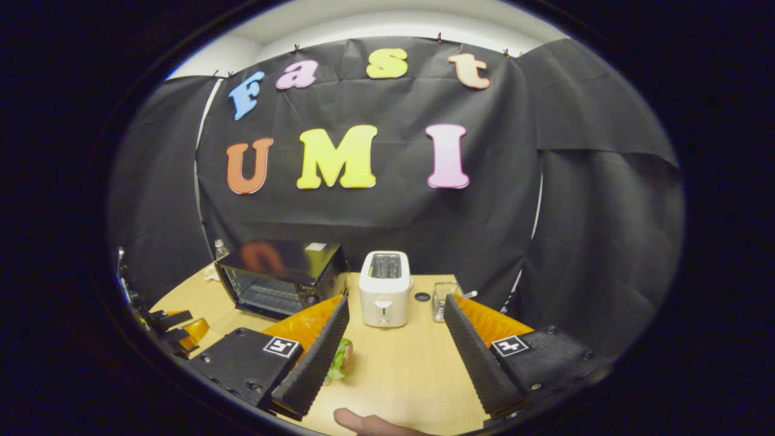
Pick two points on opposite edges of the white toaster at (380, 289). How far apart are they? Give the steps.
Real size ≈ 12.2 cm
Endpoints: (359, 289), (410, 289)
Size in pixels = 410 - 359 = 51 px
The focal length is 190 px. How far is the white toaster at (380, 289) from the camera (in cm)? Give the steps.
Depth = focal length * real size / size in pixels = 190 * 12.2 / 51 = 45.5 cm
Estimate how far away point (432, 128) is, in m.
0.72
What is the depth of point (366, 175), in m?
0.80
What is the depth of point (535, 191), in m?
0.68
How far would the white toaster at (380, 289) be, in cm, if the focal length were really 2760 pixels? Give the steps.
Depth = focal length * real size / size in pixels = 2760 * 12.2 / 51 = 660.2 cm
